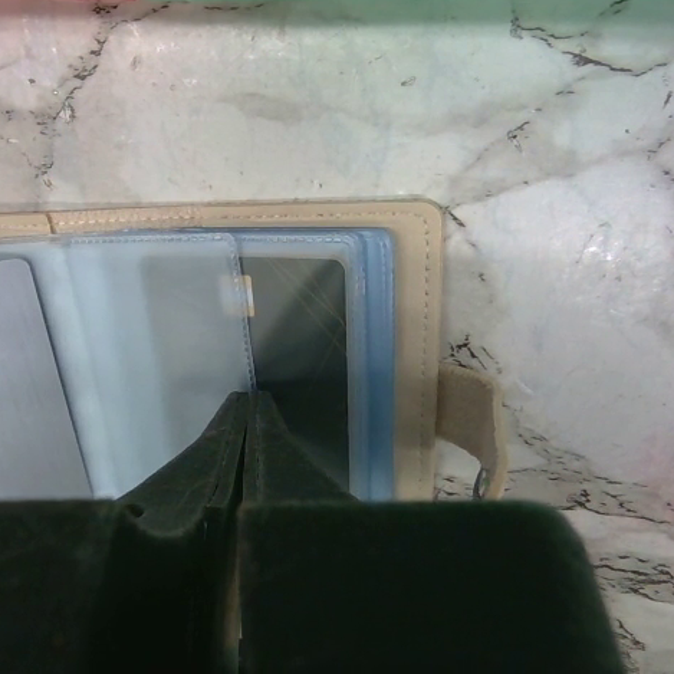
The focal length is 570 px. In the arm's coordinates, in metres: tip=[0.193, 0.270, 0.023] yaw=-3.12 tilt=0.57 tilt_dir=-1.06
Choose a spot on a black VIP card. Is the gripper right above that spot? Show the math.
Black VIP card: at (298, 332)
Going straight down, the gripper lands at: (265, 386)
Offset right in the picture ≈ 0.012 m
Offset up in the picture ≈ 0.022 m
Picture right, in the arm's axes = (cos(yaw), sin(yaw)) = (cos(-3.12), sin(-3.12)) = (-1.000, -0.022)
Picture up, in the arm's axes = (-sin(yaw), cos(yaw)) = (0.022, -1.000)
Move = offset right × picture right + offset up × picture up = 0.012 × (-1.000, -0.022) + 0.022 × (0.022, -1.000) = (-0.012, -0.022) m
New position = tip + move = (0.193, 0.270) + (-0.012, -0.022) = (0.181, 0.248) m
Distance to move = √((-0.012)² + (-0.022)²) = 0.025 m
Lined up (within 0.02 m)? 0.025 ≥ 0.02, so no
